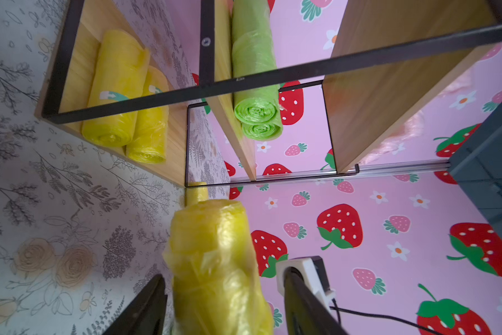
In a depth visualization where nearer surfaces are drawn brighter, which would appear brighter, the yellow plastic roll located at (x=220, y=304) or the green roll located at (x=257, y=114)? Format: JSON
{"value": "the yellow plastic roll"}
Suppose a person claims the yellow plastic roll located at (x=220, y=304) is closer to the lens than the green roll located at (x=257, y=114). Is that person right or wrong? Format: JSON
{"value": "right"}
